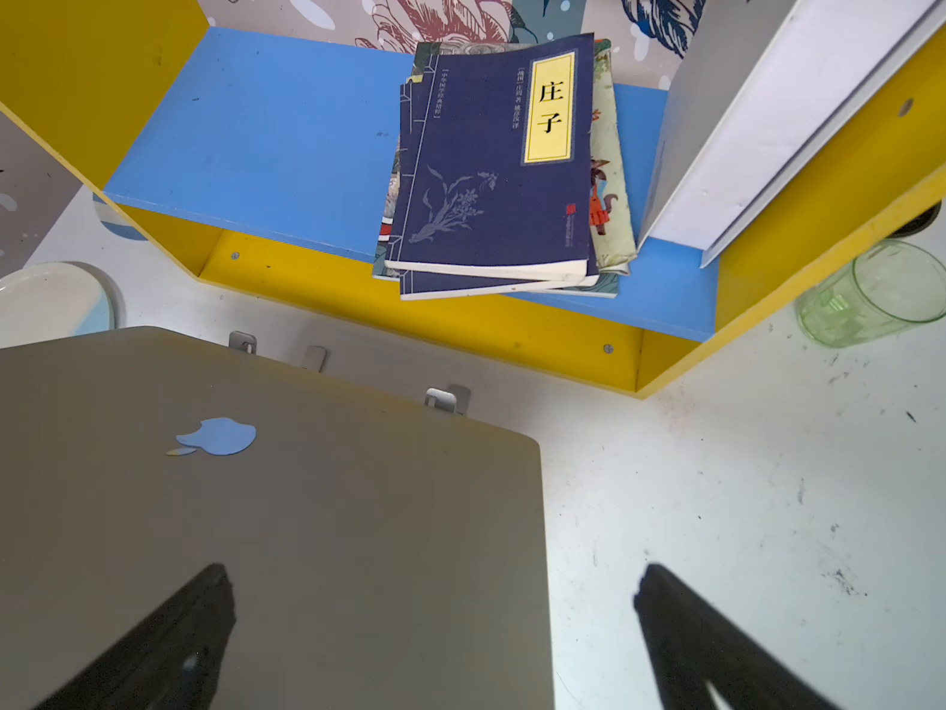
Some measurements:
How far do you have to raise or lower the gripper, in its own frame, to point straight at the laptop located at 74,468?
down: 0.8 inches
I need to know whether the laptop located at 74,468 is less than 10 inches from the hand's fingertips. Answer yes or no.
yes
